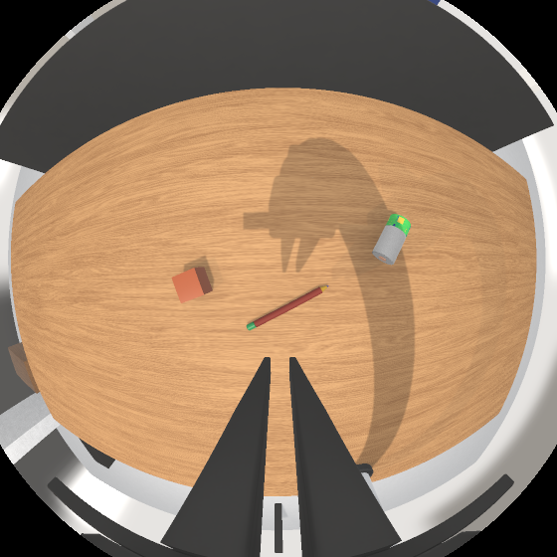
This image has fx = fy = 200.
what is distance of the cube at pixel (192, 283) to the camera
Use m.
Roughly 0.222 m.
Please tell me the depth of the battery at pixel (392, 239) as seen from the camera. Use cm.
About 22.1 cm from the camera.
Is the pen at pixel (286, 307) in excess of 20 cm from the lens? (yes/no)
yes
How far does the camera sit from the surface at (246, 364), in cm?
Roughly 26.6 cm.
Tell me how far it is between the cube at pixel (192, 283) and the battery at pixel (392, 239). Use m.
~0.249 m
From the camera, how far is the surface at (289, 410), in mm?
Somewhere near 274 mm.
